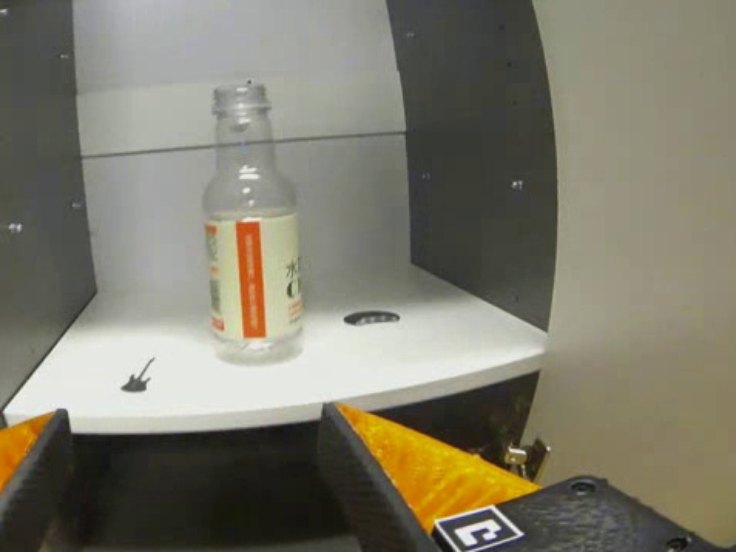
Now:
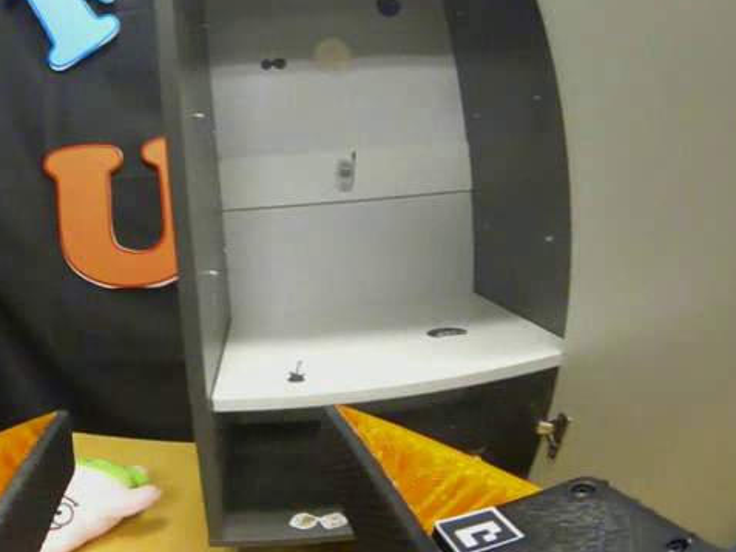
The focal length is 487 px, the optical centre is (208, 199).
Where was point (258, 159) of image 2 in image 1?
[126, 93]
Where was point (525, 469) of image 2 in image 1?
hidden
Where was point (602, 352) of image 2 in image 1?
[597, 351]
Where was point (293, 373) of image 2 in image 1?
[134, 373]
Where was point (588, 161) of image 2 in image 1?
[574, 62]
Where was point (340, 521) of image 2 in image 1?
out of view
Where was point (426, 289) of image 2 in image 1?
[345, 258]
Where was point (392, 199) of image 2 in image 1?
[301, 142]
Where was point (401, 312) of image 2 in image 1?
[312, 289]
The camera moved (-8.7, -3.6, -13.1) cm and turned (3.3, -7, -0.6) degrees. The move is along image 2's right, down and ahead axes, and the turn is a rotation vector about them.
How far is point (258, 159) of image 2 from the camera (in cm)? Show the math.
In image 1: (126, 93)
Lens distortion: too large to triangulate
Depth by eye ≈ 62.1 cm
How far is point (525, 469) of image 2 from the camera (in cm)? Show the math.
In image 1: hidden, so can't triangulate
Depth by eye ≈ 35.3 cm
